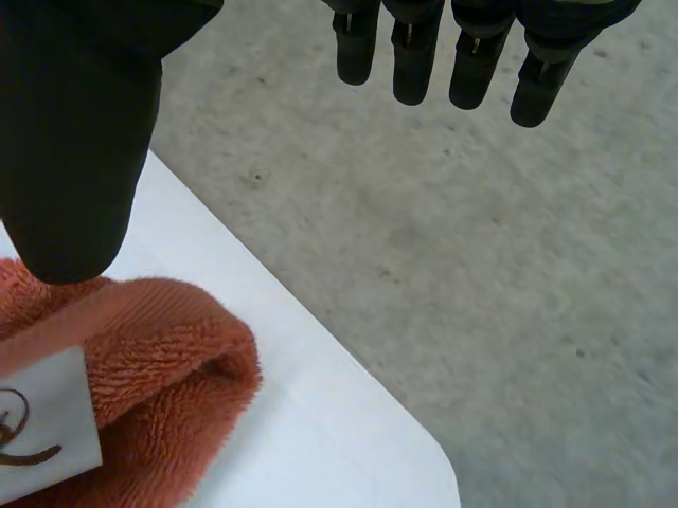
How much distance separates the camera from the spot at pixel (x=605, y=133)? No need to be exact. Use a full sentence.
From the look of it, the spot at pixel (x=605, y=133) is 50 centimeters from the camera.
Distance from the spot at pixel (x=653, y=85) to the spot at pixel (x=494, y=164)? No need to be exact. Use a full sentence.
From the spot at pixel (x=494, y=164) to the spot at pixel (x=653, y=85) it is 19 centimeters.
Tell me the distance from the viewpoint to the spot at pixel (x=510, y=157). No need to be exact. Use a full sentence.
The spot at pixel (x=510, y=157) is at a depth of 52 centimeters.
